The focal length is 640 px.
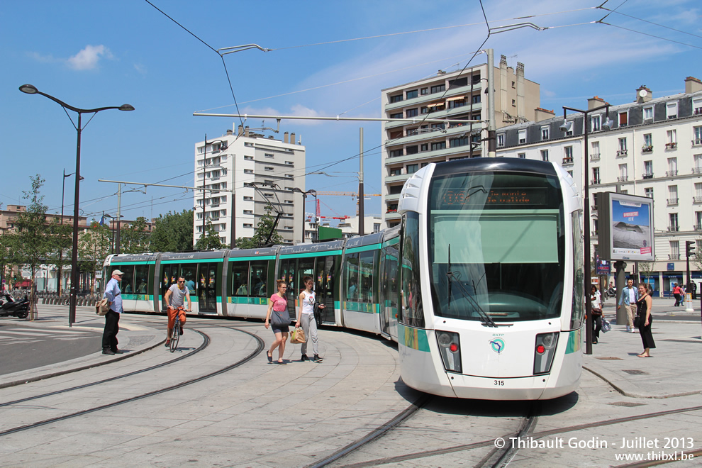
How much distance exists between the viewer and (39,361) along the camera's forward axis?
12.6 meters

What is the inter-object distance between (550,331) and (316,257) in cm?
1365

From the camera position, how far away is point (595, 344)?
16.2 m

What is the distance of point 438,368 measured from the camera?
7.24 metres

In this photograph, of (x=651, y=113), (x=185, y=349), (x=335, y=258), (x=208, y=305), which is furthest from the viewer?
(x=651, y=113)

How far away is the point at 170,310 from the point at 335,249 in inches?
257

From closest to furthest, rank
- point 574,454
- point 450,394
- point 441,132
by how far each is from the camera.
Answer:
1. point 574,454
2. point 450,394
3. point 441,132

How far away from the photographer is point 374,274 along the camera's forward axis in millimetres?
16734

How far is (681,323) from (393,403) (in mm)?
20911

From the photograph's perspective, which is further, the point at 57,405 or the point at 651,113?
the point at 651,113

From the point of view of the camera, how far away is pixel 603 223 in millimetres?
22922

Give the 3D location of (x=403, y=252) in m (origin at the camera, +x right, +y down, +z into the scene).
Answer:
(0.70, 0.25, 8.53)

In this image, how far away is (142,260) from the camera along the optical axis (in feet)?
93.7

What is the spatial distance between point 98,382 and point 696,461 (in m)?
8.23

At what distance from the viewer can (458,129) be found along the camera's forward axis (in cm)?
7025

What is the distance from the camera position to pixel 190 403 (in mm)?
8156

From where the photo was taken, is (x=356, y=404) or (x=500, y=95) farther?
(x=500, y=95)

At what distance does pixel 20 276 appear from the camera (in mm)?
38531

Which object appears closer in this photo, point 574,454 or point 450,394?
point 574,454

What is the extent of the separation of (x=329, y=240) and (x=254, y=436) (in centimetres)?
1423

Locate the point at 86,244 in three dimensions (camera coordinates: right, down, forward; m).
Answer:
(-21.04, 0.88, 51.31)

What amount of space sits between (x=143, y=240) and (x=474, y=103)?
38.5 metres

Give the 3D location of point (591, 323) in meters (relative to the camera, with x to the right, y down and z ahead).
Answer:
(5.44, 2.03, 14.55)
